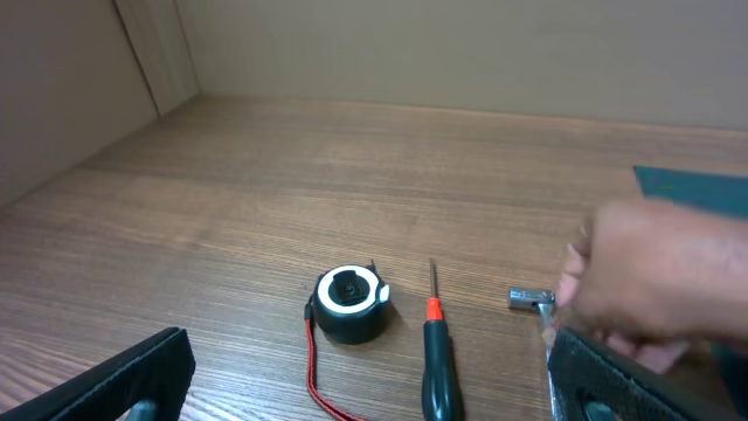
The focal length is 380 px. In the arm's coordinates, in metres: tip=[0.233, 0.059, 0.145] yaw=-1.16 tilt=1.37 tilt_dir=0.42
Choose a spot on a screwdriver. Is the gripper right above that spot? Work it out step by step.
Screwdriver: pixel (440, 393)
Going straight down, the gripper lands: below the picture
Offset right in the picture: about 0.034 m
Offset up in the picture: about 0.056 m
Picture right, in the arm's axes = (cos(yaw), sin(yaw)) = (cos(-1.16), sin(-1.16)) = (0.399, -0.917)
Picture up, in the arm's axes = (-sin(yaw), cos(yaw)) = (0.917, 0.399)
Move = offset right * picture right + offset up * picture up = 0.034 * (0.399, -0.917) + 0.056 * (0.917, 0.399) = (0.065, -0.009) m
Goal = tip + move = (0.233, 0.059) + (0.065, -0.009) = (0.298, 0.050) m
Length of the move = sqrt(0.065^2 + (-0.009)^2) = 0.066 m
Lined up (within 0.02 m)? 0.066 >= 0.02, so no
